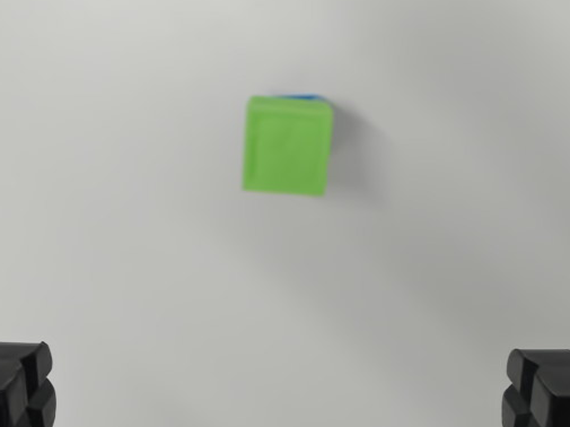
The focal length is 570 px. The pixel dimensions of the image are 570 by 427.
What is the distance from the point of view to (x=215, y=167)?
1.546 feet

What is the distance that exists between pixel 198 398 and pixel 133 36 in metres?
0.32

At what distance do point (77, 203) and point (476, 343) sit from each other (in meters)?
0.37

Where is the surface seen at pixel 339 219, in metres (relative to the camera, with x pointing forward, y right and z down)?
(0.482, 0.046, 0.005)

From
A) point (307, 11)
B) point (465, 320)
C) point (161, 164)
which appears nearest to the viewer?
point (307, 11)

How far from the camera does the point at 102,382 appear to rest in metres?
0.53

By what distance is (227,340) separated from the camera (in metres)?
0.51

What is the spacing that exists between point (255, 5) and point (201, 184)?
0.15 meters

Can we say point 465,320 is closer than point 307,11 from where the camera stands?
No

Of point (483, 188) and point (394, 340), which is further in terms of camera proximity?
point (394, 340)

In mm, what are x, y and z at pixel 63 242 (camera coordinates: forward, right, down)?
(489, -187, 24)

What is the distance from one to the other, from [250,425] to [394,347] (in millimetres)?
154

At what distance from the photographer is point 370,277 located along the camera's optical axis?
49.6 centimetres

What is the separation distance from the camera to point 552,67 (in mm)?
447

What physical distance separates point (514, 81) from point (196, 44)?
250 millimetres

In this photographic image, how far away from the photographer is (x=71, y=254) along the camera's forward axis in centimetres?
49.2

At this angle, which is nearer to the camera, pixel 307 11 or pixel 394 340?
pixel 307 11

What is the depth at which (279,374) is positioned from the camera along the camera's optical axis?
0.52 meters

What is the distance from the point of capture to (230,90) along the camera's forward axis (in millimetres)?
454

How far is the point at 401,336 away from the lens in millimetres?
510

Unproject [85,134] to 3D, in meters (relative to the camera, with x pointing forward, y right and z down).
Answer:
(0.465, -0.161, -0.063)

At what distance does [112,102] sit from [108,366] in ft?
0.78

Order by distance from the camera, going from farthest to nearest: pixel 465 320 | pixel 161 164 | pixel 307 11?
pixel 465 320 → pixel 161 164 → pixel 307 11
